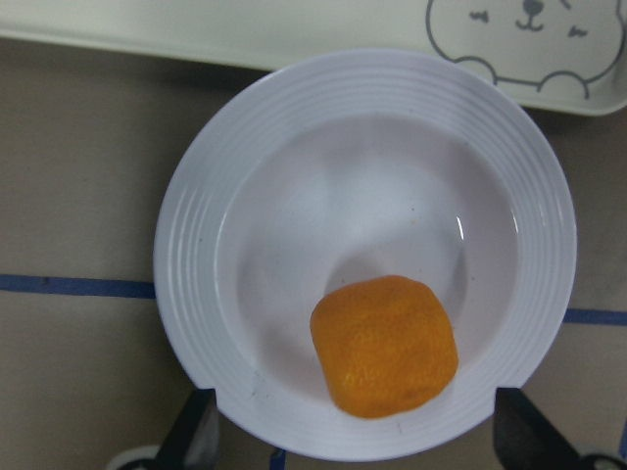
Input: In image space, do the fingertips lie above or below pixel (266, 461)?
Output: above
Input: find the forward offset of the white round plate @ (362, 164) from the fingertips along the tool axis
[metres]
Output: around 0.124 metres
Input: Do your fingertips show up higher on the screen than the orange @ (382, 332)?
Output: no
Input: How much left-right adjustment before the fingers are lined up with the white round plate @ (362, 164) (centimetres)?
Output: 1.6 centimetres right
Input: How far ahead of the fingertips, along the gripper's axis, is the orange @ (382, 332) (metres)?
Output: around 0.072 metres
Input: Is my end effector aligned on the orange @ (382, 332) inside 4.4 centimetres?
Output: yes
